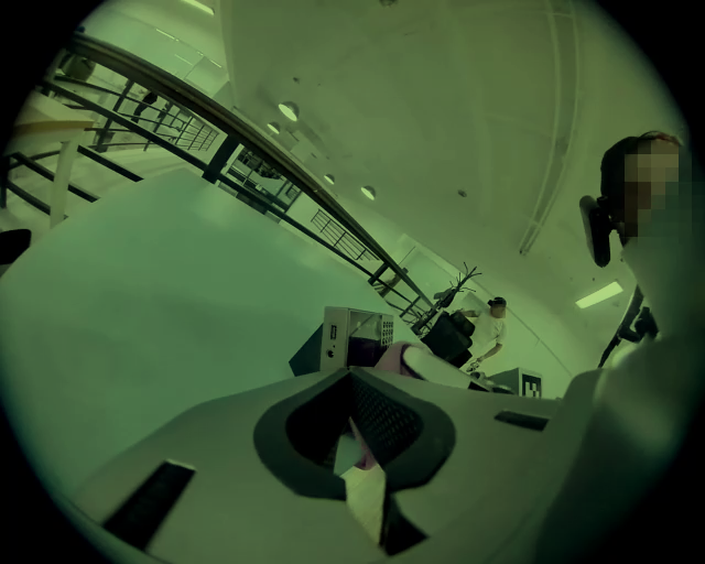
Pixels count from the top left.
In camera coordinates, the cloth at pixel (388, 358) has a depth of 0.17 m.
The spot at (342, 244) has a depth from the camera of 6.04 m.
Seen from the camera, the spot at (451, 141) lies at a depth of 2.11 m.
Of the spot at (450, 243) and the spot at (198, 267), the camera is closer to the spot at (198, 267).
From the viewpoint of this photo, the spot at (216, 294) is 0.18 m away.
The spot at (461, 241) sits 3.74 m from the camera.
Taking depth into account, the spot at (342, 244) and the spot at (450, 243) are 3.64 m apart.
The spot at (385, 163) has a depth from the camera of 3.77 m.
